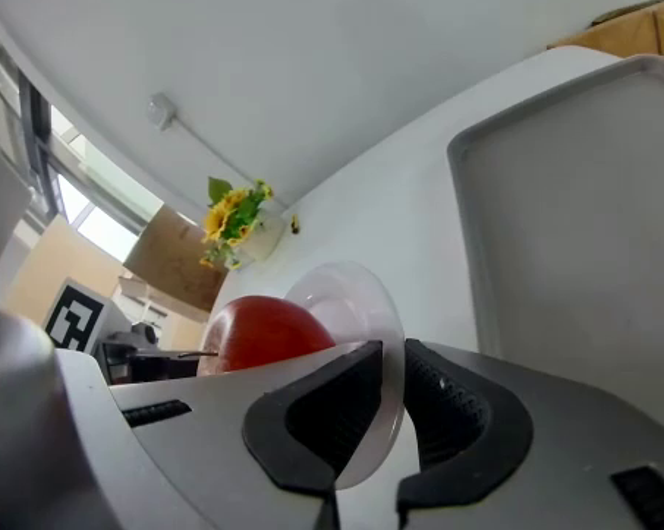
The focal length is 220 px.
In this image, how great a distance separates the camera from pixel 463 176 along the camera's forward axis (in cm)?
16.0

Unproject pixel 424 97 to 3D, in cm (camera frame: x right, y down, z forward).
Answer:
(19.4, -38.5, 38.5)

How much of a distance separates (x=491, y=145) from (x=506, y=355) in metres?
0.19

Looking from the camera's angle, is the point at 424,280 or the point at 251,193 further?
the point at 251,193

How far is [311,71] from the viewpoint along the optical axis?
0.40 metres

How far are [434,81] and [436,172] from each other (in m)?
0.33

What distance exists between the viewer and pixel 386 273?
8.90 inches

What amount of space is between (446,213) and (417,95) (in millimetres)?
393

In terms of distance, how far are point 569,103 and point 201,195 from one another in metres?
1.00

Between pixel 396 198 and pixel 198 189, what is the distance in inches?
31.08

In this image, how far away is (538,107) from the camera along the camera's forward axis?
0.12m

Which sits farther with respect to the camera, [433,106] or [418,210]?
[433,106]

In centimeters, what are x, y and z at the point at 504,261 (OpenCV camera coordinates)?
(11.1, 0.1, 11.6)

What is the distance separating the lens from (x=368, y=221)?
294mm

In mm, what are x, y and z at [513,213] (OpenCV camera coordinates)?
(128, -35, 120)

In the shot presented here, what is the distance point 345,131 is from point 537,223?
1.712ft

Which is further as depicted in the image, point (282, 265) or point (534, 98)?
point (282, 265)

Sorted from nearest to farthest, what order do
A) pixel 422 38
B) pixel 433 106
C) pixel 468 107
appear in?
pixel 468 107 → pixel 422 38 → pixel 433 106

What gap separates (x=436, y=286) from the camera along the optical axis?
0.17m

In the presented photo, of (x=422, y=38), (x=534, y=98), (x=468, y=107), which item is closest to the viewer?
(x=534, y=98)

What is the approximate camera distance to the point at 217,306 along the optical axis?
76.3cm

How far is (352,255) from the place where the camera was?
0.942 feet

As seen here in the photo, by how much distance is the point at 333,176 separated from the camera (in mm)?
490
